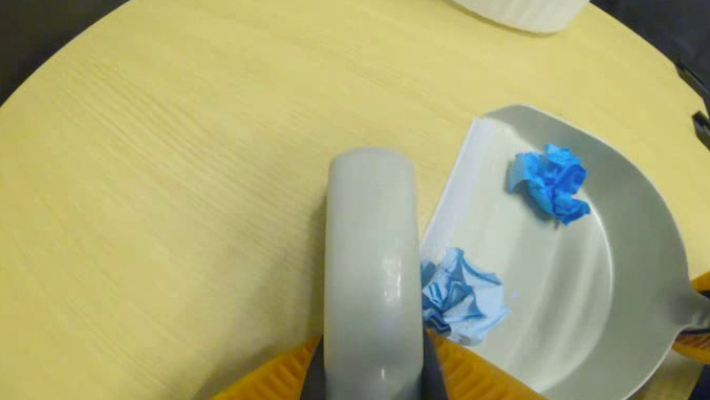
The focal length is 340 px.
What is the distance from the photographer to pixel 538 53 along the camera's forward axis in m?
0.31

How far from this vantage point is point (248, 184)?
0.21 metres

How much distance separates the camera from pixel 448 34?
301mm

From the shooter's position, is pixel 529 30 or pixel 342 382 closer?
pixel 342 382

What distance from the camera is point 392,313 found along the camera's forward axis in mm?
122

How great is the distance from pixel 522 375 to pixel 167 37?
1.426 ft

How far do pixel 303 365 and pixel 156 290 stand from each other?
0.11 metres

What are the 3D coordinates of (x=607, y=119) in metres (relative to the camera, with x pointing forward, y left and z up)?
(0.283, -0.277, 0.100)

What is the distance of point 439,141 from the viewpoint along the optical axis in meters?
0.24

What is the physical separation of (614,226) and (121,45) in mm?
491

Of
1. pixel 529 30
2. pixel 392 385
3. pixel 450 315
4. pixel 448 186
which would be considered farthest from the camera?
pixel 529 30

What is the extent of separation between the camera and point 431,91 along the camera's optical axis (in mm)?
259

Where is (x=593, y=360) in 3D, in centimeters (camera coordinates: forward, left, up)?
(16.4, -16.3, -12.9)

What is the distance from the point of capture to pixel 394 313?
0.401 feet

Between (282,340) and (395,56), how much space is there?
268 mm

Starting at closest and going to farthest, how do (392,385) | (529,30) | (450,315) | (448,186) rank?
1. (392,385)
2. (450,315)
3. (448,186)
4. (529,30)

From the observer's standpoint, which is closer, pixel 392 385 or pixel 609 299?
pixel 392 385

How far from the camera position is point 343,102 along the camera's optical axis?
24.3 centimetres

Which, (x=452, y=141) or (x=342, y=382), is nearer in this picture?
(x=342, y=382)

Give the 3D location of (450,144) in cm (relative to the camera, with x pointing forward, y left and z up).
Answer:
(23.8, -7.0, 4.7)

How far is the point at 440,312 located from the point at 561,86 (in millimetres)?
300

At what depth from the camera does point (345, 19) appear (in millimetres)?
290

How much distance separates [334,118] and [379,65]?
7.8cm
